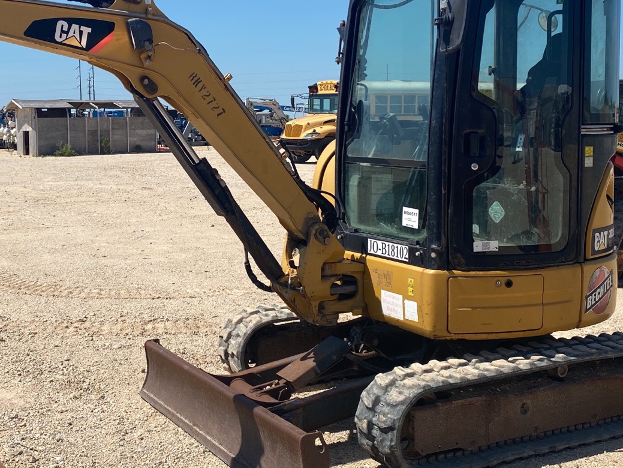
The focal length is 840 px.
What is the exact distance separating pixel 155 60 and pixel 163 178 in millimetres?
18843

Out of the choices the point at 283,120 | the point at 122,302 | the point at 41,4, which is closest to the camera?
the point at 41,4

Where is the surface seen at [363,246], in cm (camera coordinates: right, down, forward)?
(33, 8, 559)

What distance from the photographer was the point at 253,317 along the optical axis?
6.30m

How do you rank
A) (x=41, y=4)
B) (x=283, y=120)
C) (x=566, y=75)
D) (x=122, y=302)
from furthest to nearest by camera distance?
(x=283, y=120), (x=122, y=302), (x=566, y=75), (x=41, y=4)

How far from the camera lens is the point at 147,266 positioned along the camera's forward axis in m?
10.8

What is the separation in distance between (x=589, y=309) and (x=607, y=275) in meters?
0.30

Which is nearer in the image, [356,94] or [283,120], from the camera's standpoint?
[356,94]

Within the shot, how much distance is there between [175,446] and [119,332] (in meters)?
2.71

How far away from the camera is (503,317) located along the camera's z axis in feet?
17.2

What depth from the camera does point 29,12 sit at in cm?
438

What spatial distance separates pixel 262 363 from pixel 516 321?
1984 millimetres

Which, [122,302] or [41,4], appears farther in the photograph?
[122,302]

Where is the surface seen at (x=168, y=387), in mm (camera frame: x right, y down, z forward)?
(-985, 1054, 5813)

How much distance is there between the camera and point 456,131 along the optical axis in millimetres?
4950

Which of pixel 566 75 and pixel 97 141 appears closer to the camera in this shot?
pixel 566 75

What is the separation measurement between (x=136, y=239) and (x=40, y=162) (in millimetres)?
19698

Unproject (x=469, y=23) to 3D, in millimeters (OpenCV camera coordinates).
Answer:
(911, -1217, 4894)

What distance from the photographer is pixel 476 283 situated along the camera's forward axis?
16.7 feet

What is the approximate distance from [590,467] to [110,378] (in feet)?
11.4

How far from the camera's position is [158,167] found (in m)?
27.7

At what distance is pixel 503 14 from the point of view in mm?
5058

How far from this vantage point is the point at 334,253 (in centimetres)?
548
